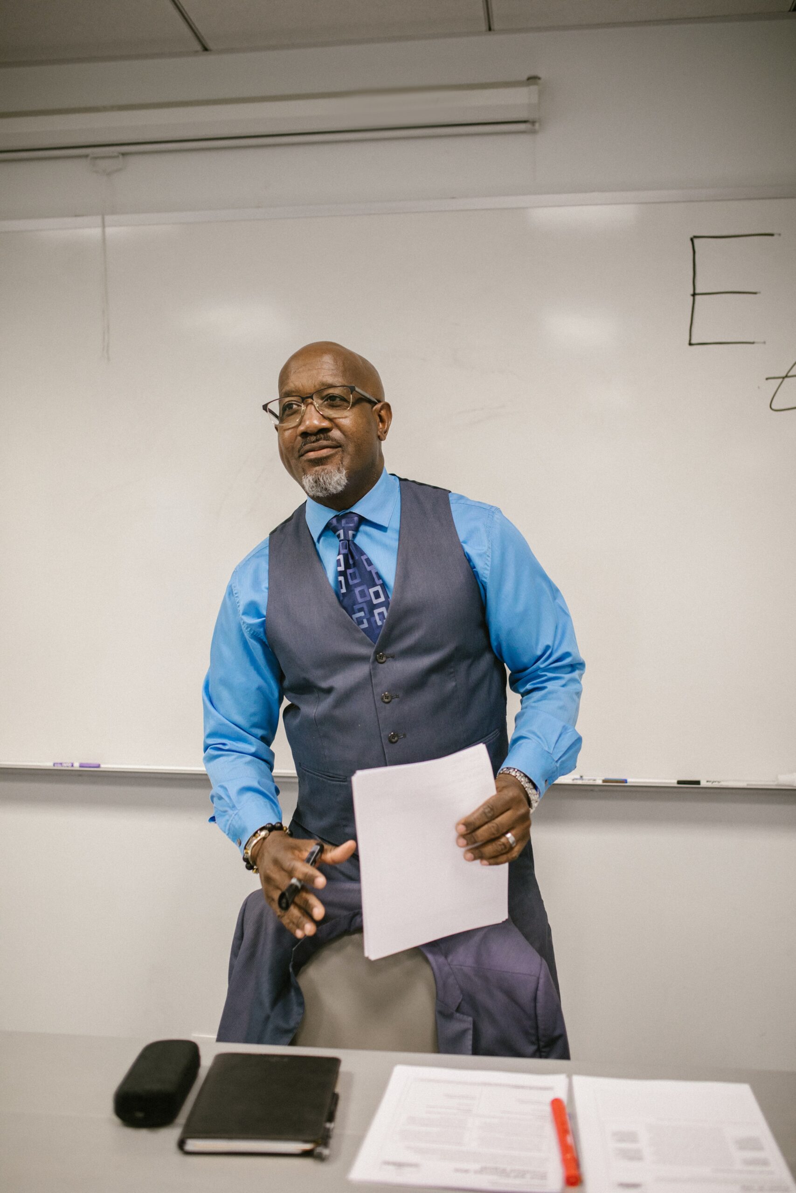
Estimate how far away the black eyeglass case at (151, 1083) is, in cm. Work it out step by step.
Opposite edges: (180, 1039), (134, 1127)
Real size parallel to the image plane ≈ 10.4 cm
Size in pixels = √((180 − 134)² + (1127 − 1039)²) = 99 px
Focal length ≈ 810 px
Depth = focal length × real size ÷ size in pixels = 810 × 10.4 ÷ 99 = 85.1 cm
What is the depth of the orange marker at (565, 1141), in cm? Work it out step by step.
Opposite edges: (558, 1097), (574, 1186)
Real size parallel to the image plane ≈ 8.7 cm
Size in pixels = √((574 − 558)² + (1186 − 1097)²) = 90 px
Depth = focal length × real size ÷ size in pixels = 810 × 8.7 ÷ 90 = 78.3 cm
